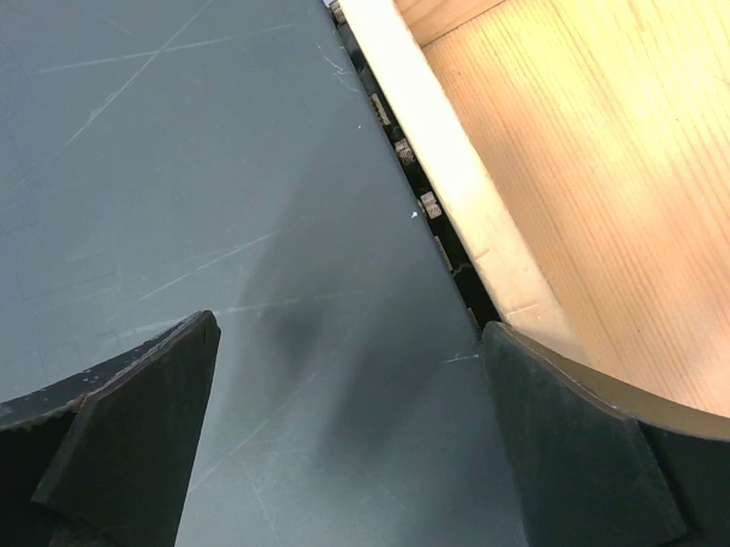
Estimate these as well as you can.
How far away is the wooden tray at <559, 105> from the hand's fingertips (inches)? 4.9 inches
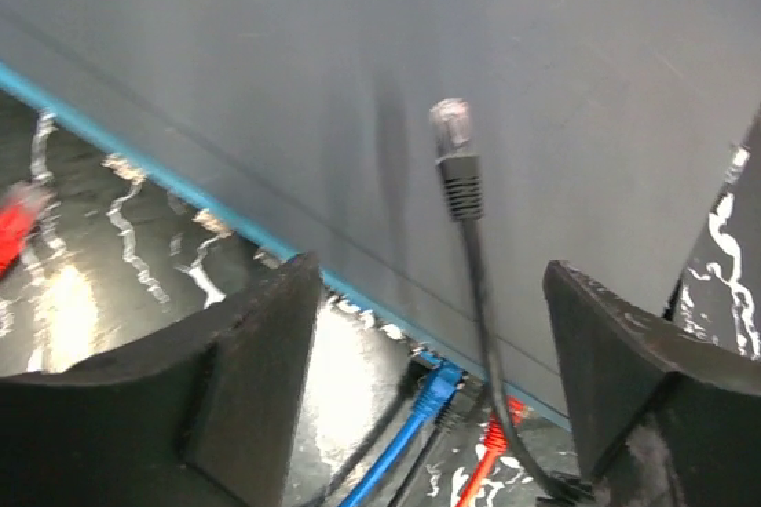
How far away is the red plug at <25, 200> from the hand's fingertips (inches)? 7.1 inches
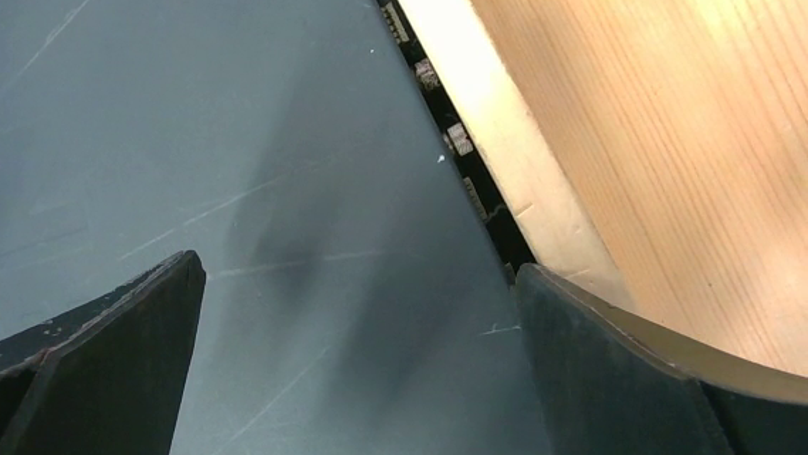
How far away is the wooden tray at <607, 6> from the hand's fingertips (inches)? 4.7 inches
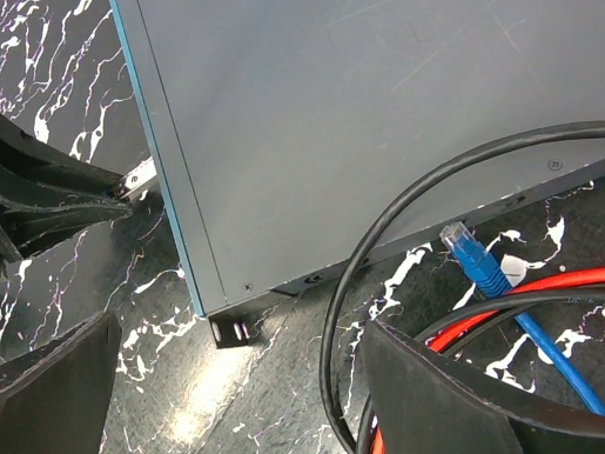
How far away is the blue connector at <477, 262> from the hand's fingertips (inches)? 5.3 inches
